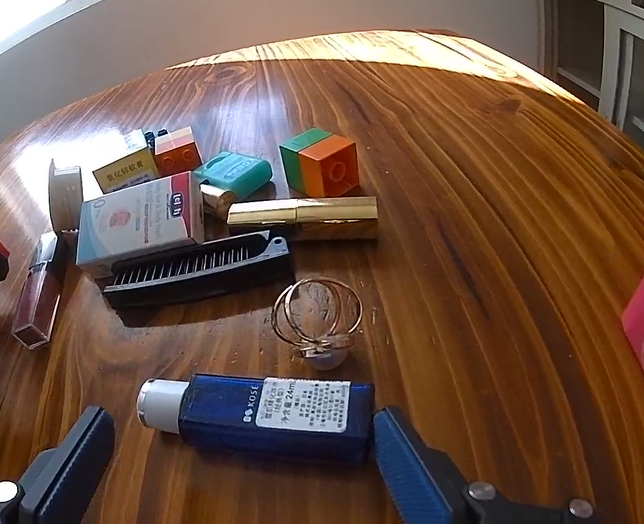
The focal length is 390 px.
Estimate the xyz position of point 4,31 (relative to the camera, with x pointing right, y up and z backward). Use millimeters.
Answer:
(-1110, 945, -915)

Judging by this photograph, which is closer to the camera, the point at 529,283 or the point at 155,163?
the point at 529,283

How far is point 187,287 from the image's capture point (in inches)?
7.21

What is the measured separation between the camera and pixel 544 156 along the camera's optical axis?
0.27 meters

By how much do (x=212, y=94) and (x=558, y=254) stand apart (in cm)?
42.9

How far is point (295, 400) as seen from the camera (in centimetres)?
12.4

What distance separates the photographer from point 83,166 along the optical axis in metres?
0.36

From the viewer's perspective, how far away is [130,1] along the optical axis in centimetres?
93.8

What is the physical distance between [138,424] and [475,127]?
33.0cm

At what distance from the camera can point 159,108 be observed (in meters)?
0.46

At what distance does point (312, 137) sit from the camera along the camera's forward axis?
9.54 inches

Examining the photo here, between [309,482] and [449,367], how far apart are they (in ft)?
0.24

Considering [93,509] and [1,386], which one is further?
[1,386]

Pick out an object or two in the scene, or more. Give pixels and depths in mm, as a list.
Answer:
- blue Kose bottle (269, 419): 119 mm

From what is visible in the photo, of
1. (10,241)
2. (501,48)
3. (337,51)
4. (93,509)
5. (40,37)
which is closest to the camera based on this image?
(93,509)

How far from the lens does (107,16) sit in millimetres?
951

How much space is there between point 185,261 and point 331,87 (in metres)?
0.30

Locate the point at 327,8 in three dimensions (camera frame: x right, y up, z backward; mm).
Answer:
(60, 800, -1051)
